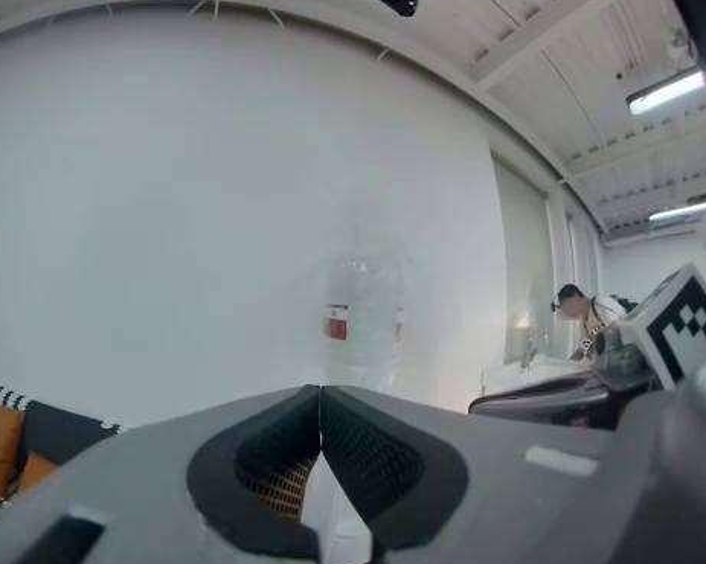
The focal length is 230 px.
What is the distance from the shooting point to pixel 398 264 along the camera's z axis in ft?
2.41

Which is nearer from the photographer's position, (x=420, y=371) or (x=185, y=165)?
(x=185, y=165)

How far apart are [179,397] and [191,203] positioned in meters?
0.68

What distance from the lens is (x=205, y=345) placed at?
653 mm

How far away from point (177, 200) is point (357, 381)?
849 millimetres

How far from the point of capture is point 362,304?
0.66m

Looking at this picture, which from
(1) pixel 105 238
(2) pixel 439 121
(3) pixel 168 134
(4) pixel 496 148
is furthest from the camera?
(4) pixel 496 148

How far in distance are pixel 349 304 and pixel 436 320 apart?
633 mm

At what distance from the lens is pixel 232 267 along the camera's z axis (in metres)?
0.71

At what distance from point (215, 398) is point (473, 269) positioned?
1.41 m

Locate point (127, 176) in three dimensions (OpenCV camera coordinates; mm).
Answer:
(-803, -389, 551)

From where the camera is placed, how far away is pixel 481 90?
141.6 cm

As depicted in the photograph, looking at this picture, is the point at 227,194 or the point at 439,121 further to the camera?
the point at 439,121

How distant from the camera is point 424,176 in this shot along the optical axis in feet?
3.87

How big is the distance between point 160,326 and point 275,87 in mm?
1129

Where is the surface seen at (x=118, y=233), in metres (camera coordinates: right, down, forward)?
(-0.790, -0.163, 0.537)

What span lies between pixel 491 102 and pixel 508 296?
1.62m

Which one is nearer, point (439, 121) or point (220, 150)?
point (220, 150)

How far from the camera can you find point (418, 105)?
1.25 meters

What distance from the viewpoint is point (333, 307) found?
0.69 m

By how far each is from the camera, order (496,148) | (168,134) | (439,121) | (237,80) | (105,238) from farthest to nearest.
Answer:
(496,148) > (439,121) > (237,80) > (168,134) > (105,238)

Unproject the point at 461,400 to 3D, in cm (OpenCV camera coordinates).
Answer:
(61.9, 65.8, 118.4)

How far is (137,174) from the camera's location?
57.1 cm
